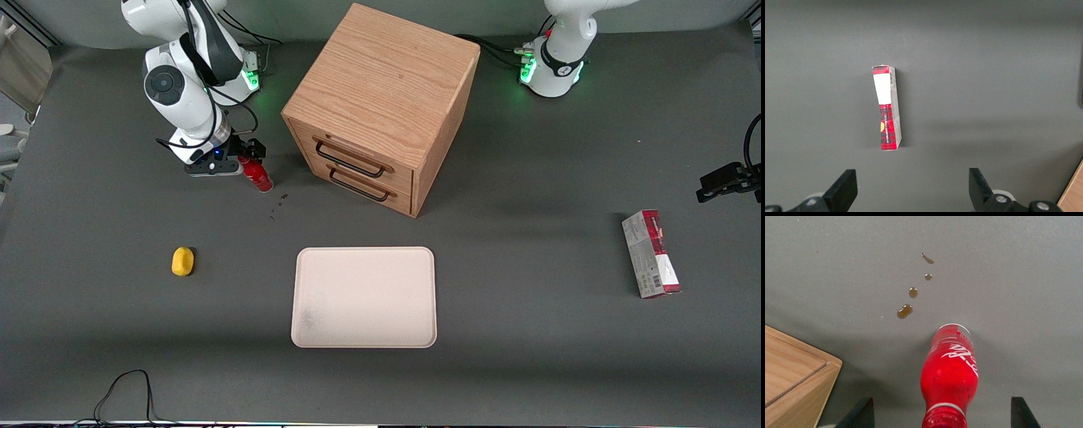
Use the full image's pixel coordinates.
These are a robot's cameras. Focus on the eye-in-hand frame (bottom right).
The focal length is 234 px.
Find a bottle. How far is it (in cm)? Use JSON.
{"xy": [950, 382], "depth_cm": 17.8}
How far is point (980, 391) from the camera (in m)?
0.333
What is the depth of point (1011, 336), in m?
0.314
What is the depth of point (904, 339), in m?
0.314
